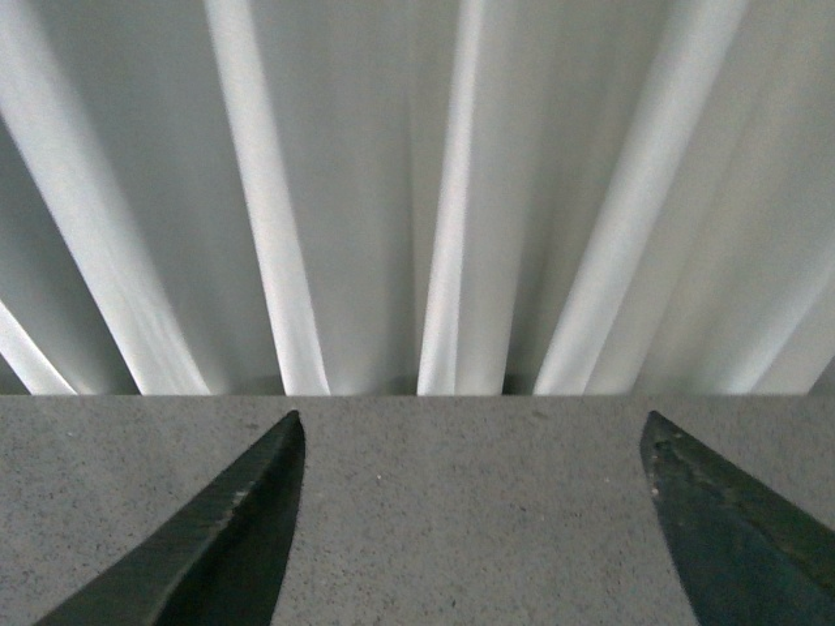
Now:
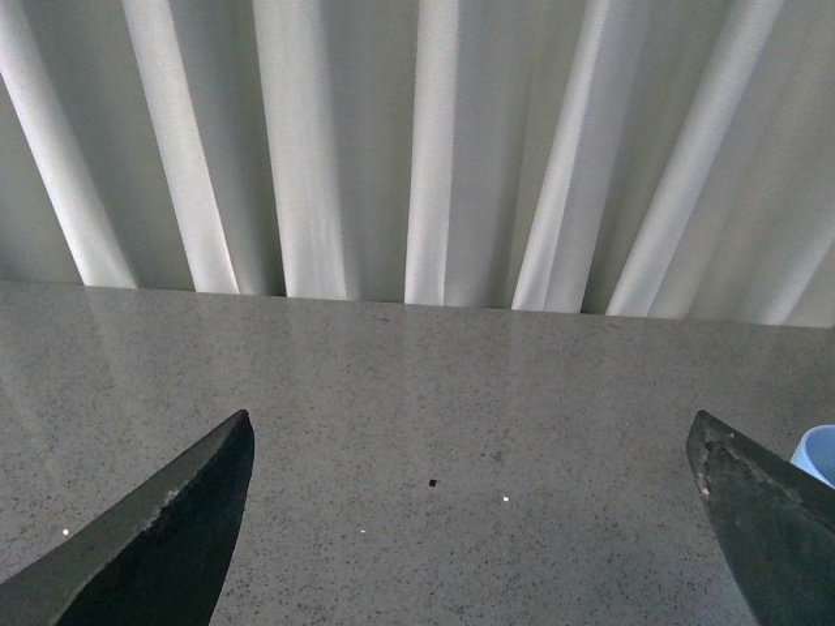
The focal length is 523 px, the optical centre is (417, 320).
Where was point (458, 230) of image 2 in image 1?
[330, 317]
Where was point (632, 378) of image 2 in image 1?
[557, 507]
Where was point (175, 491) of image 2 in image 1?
on the gripper
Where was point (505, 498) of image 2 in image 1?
out of view
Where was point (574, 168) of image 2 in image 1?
[467, 245]
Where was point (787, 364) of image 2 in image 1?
[752, 461]
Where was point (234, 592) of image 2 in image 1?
out of view
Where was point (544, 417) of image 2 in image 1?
[436, 595]
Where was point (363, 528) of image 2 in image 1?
out of view
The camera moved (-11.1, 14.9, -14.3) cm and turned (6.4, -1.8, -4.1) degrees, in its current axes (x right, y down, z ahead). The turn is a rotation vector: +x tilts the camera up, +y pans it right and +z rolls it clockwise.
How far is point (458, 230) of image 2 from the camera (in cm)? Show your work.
Same point in image 1: (330, 317)
Lens distortion: small
With the camera's turn undone = (330, 317) rotated by (-6.4, 1.8, 4.1) degrees = (345, 370)
Parallax in y = 370 - 230 = 140 px
Pixels from centre = 370 - 320 = 50 px
Depth = (focal length × move down - pixels from centre × move ahead) / parallax = (523 × 14.9 - 50 × (-14.3)) / 140 = (7792.7 - (-715)) / 140 = 8507.7 / 140 = 60.8 cm
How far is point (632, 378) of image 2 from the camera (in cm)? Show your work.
Same point in image 1: (557, 507)
Lens distortion: small
With the camera's turn undone = (557, 507) rotated by (-6.4, 1.8, 4.1) degrees = (565, 589)
Parallax in y = 589 - 378 = 211 px
Pixels from centre = 589 - 320 = 269 px
Depth = (focal length × move down - pixels from centre × move ahead) / parallax = (523 × 14.9 - 269 × (-14.3)) / 211 = (7792.7 - (-3846.7)) / 211 = 11639.4 / 211 = 55.2 cm
